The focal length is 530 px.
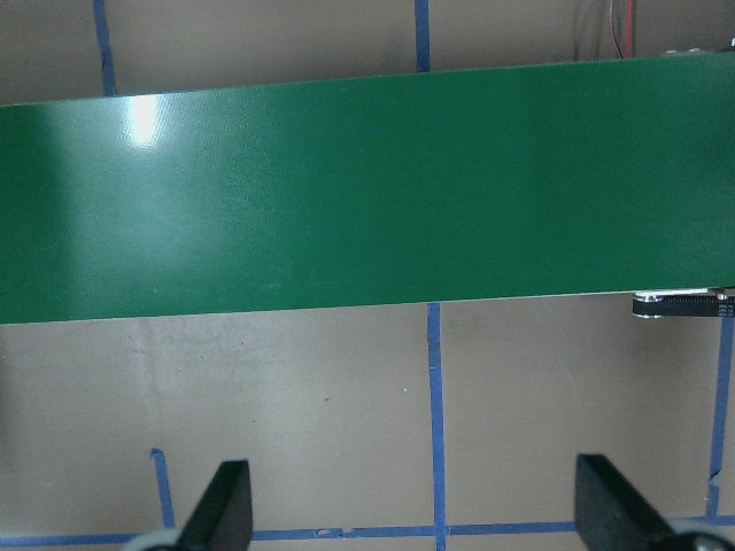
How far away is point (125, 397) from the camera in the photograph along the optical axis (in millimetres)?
465

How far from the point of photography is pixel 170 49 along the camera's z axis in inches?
15.94

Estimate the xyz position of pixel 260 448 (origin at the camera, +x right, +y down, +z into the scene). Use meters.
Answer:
(-0.097, 0.152, 0.471)

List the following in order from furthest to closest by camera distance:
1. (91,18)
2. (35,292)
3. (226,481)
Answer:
1. (91,18)
2. (35,292)
3. (226,481)

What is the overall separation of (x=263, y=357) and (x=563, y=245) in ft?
0.84

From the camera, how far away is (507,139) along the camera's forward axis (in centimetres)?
33.9

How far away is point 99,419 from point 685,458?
1.677 ft

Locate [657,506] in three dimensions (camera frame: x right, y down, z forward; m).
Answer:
(0.254, 0.204, 0.469)

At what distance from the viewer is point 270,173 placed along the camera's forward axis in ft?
1.15

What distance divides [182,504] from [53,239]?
0.875ft

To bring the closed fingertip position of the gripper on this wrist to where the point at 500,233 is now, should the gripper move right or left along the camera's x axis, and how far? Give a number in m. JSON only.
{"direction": "right", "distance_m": 0.074}

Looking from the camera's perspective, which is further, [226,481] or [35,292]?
[35,292]

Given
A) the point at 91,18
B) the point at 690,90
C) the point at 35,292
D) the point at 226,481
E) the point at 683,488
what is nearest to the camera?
the point at 226,481

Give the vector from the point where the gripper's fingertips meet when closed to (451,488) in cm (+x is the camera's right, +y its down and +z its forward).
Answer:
(6.1, 13.1, 31.2)

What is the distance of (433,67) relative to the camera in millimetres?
401

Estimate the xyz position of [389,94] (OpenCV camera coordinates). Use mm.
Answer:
(12, -114, 336)

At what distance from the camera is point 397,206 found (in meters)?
0.35

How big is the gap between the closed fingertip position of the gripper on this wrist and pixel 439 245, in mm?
212

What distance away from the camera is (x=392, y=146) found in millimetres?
343

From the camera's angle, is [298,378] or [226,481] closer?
[226,481]

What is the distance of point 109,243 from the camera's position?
1.185 ft

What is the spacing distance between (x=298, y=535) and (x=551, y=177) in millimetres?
379

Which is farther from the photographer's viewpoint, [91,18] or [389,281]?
[91,18]

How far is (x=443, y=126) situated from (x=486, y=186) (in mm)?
47

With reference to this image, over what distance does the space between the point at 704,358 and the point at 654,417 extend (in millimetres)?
64

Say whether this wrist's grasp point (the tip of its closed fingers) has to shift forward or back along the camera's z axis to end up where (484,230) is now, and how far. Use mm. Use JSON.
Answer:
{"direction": "forward", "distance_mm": 191}

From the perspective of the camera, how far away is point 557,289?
1.169 ft
